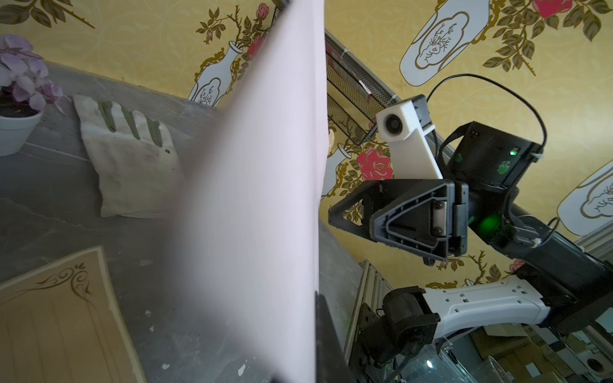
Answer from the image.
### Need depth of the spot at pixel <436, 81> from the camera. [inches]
The spot at pixel <436, 81> sits about 24.6 inches away.

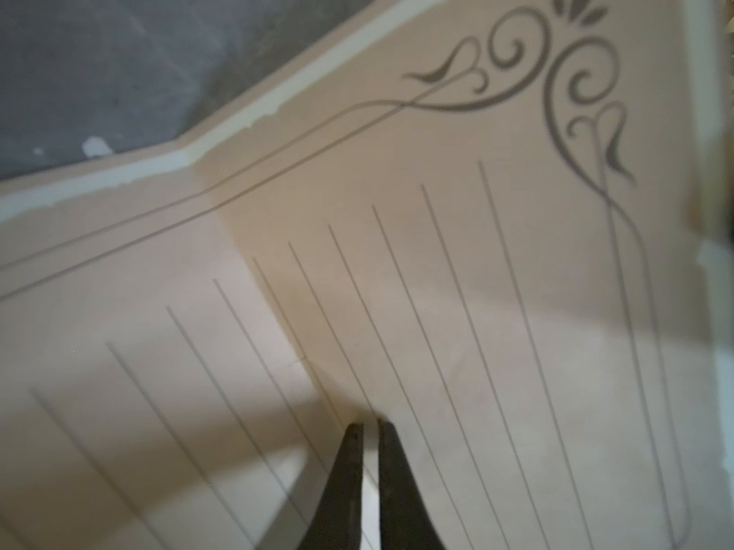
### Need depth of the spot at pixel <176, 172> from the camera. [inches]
The spot at pixel <176, 172> sits about 3.0 inches away.

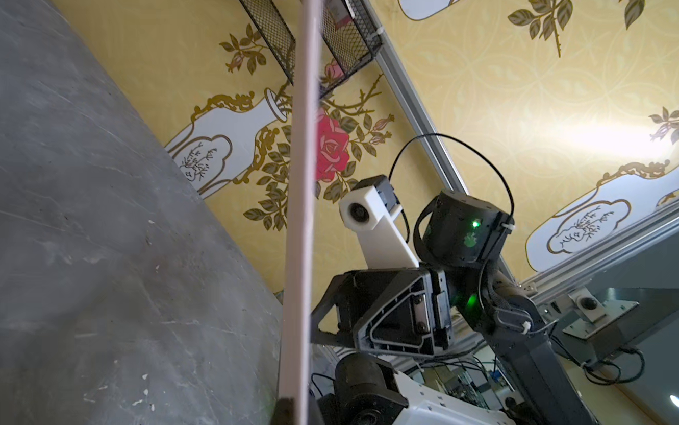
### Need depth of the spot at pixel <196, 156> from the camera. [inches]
The spot at pixel <196, 156> sits about 25.1 inches away.

